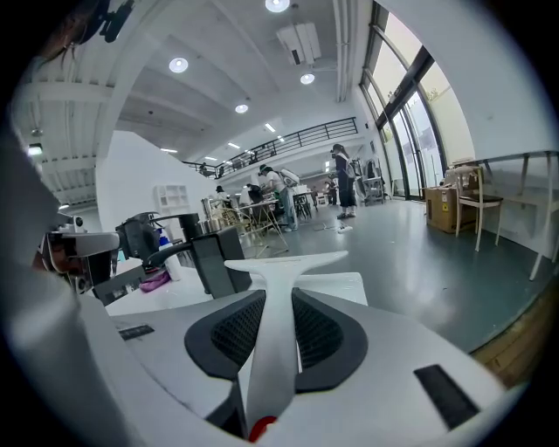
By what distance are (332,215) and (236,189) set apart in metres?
5.33

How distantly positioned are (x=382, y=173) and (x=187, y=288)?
5103 millimetres

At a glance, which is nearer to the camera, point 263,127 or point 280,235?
point 280,235

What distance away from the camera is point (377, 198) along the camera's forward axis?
340.7cm

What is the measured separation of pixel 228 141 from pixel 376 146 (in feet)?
21.50

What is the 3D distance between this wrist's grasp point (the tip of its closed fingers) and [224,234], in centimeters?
13.4

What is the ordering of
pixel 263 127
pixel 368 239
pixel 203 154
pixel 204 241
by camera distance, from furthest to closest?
pixel 203 154, pixel 263 127, pixel 368 239, pixel 204 241

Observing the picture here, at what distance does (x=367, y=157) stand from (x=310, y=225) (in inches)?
159.09

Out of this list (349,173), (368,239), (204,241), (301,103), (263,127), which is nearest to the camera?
(204,241)

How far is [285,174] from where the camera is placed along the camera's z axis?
243.3cm

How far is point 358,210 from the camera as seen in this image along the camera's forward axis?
3074mm

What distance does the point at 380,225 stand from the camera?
1710 mm

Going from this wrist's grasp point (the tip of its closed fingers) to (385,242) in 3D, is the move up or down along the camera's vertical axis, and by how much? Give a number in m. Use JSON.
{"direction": "down", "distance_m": 0.169}

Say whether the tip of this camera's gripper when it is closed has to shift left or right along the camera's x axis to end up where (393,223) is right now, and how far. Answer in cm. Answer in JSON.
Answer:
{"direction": "right", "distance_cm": 172.2}

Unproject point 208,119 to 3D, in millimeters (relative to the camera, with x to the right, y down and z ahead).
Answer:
(-3504, -4997, 4940)

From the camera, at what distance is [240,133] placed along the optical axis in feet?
18.40

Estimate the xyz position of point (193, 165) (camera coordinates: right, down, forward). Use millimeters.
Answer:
(-4340, -2822, 5564)

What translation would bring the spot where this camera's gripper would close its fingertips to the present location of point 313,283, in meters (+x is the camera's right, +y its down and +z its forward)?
(0.062, 0.051, 0.101)

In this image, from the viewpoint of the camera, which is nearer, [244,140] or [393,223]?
[393,223]

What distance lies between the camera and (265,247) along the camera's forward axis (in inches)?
80.65

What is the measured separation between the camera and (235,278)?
208 mm

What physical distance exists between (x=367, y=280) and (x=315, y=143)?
5.42 meters

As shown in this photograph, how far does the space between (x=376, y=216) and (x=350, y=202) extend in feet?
1.99

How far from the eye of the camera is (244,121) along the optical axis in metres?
5.26

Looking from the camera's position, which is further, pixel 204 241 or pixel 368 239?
pixel 368 239

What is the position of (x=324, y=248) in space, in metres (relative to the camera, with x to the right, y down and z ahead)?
(0.525, 0.317, 1.508)

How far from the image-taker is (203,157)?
6.50 metres
